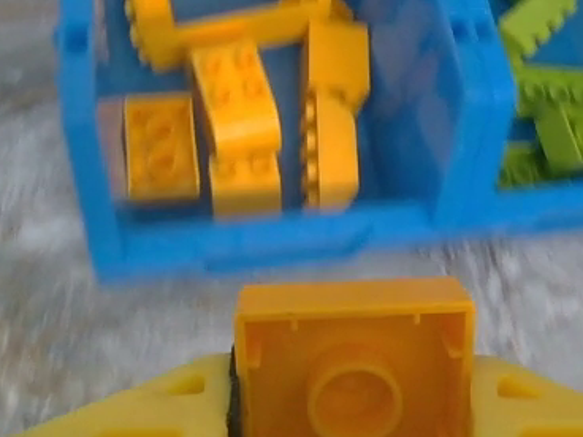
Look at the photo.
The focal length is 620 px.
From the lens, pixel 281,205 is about 12 inches away.
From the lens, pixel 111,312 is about 12 inches away.
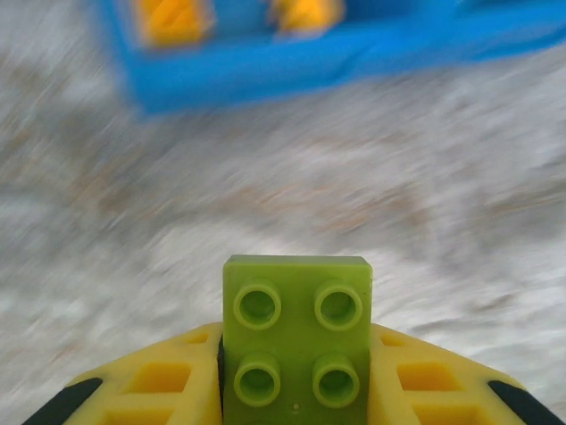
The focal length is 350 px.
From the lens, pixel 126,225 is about 8 inches away.
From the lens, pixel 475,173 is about 9 inches away.
